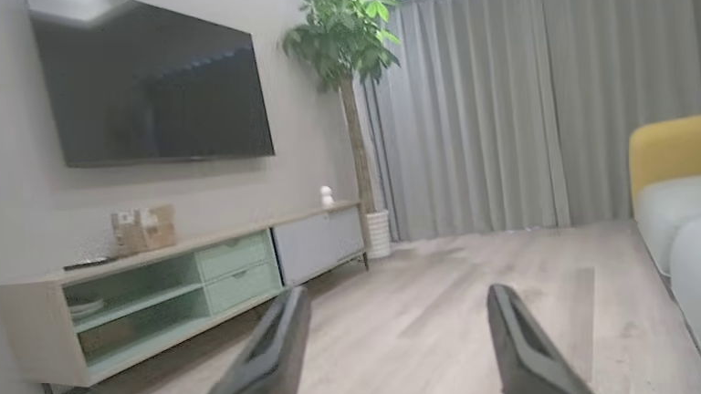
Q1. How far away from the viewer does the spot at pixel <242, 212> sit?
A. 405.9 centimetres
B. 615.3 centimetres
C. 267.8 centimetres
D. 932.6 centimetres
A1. C. 267.8 centimetres

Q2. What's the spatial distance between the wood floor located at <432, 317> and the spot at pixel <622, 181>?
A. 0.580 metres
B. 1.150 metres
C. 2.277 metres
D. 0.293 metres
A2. C. 2.277 metres

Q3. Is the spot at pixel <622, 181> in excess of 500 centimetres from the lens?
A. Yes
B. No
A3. B. No

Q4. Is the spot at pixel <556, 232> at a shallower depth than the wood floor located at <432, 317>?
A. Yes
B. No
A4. B. No

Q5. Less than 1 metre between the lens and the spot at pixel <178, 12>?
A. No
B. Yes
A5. A. No

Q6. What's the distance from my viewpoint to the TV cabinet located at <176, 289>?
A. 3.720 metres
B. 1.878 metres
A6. B. 1.878 metres

